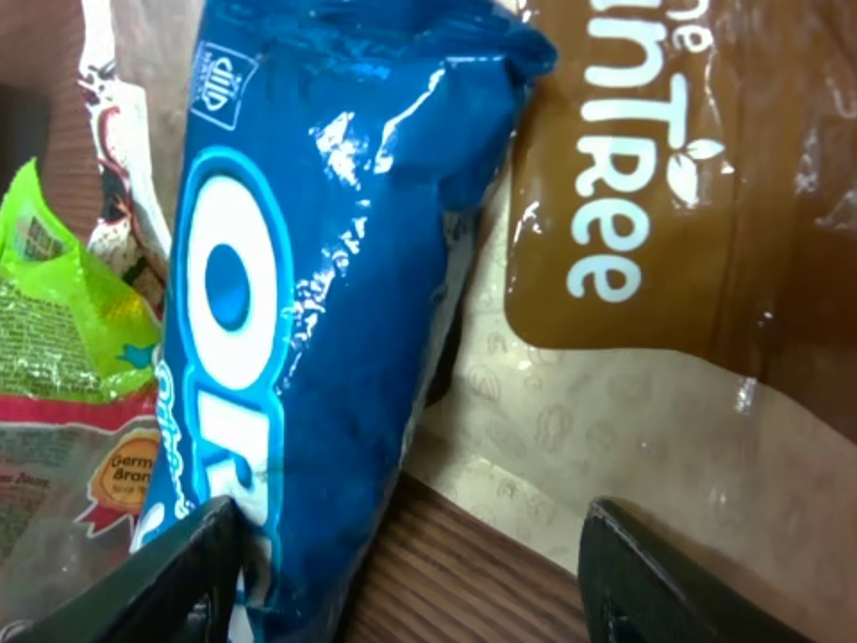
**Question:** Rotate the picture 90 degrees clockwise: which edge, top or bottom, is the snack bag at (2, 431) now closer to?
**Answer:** top

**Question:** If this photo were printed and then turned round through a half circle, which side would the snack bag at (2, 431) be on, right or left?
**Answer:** right

